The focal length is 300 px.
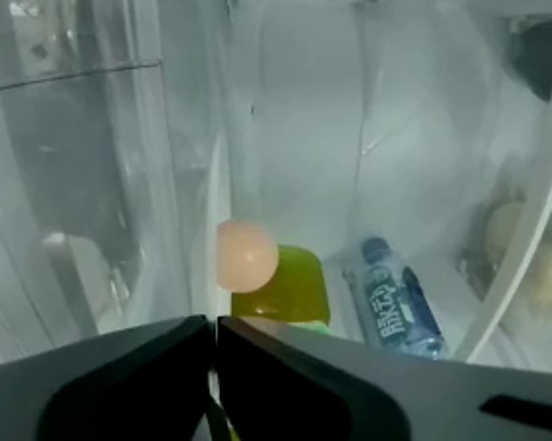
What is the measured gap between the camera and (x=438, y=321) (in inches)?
15.99

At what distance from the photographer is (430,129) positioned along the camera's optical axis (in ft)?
1.265

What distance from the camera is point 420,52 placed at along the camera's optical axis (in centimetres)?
33.1

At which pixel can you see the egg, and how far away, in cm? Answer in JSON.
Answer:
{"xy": [244, 254], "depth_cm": 15.7}

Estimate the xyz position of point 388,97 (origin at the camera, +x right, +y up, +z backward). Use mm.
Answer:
(149, 151, -361)

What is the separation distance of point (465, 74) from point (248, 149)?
0.308 meters

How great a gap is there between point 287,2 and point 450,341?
18.29 inches

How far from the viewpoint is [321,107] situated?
36.4cm

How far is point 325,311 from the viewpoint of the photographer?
0.326 m

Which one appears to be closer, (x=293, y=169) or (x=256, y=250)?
(x=256, y=250)

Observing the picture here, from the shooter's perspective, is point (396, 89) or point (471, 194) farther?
point (471, 194)

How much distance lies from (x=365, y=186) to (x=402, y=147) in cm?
7.5

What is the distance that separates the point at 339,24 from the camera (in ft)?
1.017

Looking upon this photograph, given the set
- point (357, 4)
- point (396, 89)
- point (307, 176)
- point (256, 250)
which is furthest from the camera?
point (307, 176)

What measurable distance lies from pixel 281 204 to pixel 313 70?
0.622ft

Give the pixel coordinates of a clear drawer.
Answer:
(44,103)

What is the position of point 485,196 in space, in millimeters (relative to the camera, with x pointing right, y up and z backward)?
(333, 28, -444)

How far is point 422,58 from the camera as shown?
0.335m

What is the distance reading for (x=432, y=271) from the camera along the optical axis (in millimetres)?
485
